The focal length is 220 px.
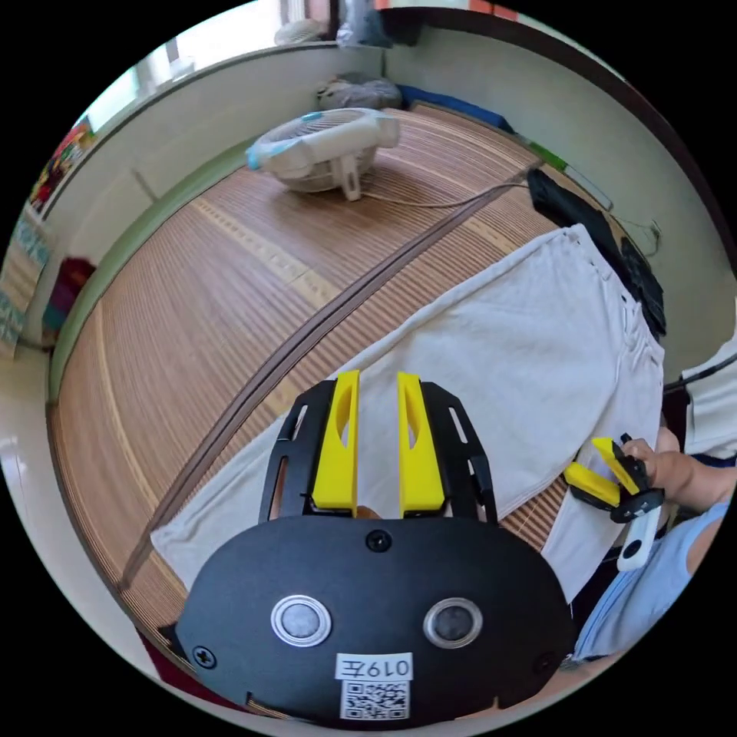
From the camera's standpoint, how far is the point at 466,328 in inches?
11.42

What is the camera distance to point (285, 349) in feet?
0.92

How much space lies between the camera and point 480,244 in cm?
33.6

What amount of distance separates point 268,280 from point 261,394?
0.19 meters

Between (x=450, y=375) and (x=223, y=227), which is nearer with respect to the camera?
(x=450, y=375)

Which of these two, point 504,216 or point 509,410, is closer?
point 509,410

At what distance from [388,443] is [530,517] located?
9.27 inches

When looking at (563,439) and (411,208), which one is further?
(411,208)

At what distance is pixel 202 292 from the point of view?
314 mm

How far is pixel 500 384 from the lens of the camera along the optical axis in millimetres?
270

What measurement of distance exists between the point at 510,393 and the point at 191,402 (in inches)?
18.55

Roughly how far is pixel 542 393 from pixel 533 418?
4.2cm

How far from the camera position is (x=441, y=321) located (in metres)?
0.29

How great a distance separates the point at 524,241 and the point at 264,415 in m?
0.58

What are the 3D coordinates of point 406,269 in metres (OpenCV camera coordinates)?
(0.054, -0.167, 0.317)

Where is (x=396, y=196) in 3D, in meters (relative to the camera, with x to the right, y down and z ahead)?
(0.052, -0.387, 0.376)

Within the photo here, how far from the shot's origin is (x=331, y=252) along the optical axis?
1.081 feet

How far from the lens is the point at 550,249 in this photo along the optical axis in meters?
0.32

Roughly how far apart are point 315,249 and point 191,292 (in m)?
0.26

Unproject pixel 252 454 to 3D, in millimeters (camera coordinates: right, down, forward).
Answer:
(-156, 103, 246)

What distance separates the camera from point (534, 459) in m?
0.23
